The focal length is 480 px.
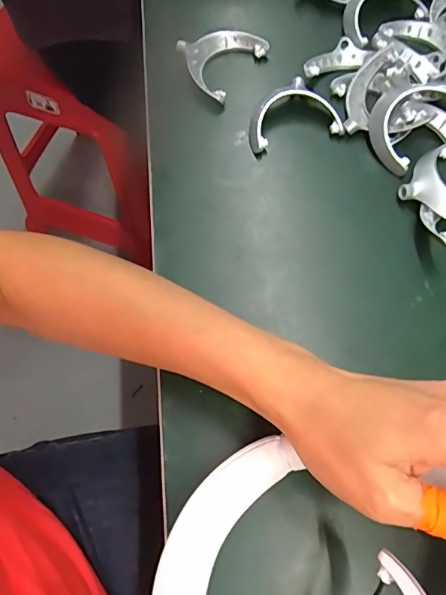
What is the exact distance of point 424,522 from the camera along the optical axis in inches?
7.24

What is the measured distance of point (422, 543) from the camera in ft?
0.867

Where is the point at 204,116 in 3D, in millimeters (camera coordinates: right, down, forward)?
(-15, -145, 382)

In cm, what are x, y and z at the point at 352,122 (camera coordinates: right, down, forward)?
(10.0, -13.5, 36.7)

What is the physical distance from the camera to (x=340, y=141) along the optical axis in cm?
37.4

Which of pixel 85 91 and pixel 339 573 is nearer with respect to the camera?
pixel 339 573

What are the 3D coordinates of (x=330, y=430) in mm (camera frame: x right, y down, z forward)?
(46, 56, 203)

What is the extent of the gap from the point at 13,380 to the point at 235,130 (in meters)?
0.873

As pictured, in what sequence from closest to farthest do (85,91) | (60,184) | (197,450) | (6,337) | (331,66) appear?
(197,450) < (331,66) < (85,91) < (6,337) < (60,184)

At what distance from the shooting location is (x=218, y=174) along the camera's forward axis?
0.360 metres

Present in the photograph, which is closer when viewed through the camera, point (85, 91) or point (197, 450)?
point (197, 450)

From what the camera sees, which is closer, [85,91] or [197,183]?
[197,183]

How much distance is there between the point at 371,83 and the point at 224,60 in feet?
0.406

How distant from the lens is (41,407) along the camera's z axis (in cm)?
104.1

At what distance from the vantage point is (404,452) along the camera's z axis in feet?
0.607

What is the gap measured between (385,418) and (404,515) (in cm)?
3.7

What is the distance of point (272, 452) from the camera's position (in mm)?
257

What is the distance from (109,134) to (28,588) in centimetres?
66.2

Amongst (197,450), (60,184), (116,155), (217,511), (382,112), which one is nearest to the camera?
(217,511)

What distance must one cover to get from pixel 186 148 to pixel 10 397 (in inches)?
33.95

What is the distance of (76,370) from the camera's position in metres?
1.052

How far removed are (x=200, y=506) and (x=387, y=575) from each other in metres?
0.097

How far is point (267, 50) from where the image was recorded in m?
0.401
